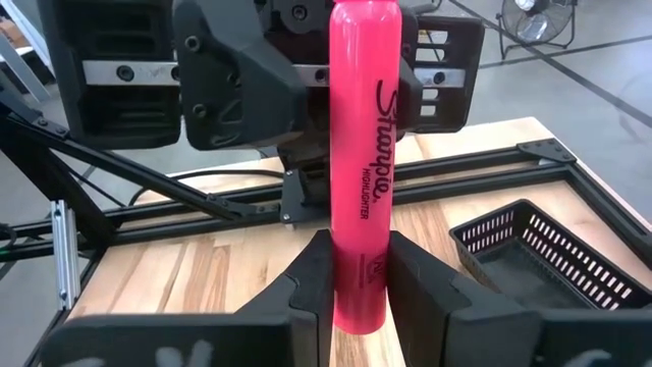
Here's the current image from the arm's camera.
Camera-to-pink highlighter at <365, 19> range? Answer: 7.3 cm
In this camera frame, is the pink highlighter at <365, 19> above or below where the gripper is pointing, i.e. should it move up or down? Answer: Up
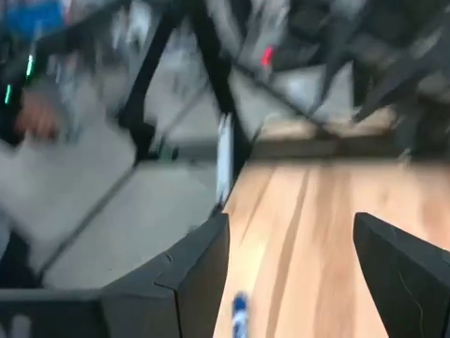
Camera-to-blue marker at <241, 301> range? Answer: 38.1 cm
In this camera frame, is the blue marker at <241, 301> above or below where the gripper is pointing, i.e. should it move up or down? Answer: Down
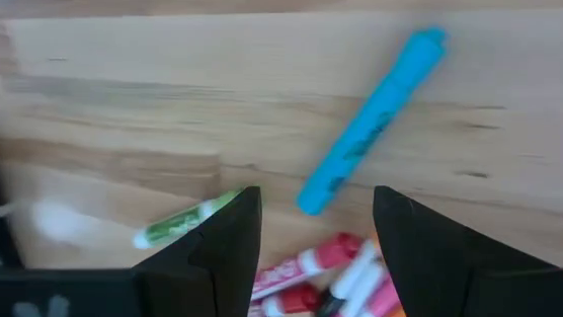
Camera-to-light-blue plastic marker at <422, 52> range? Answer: 14.6 cm
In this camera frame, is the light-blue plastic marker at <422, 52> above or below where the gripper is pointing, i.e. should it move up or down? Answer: Up
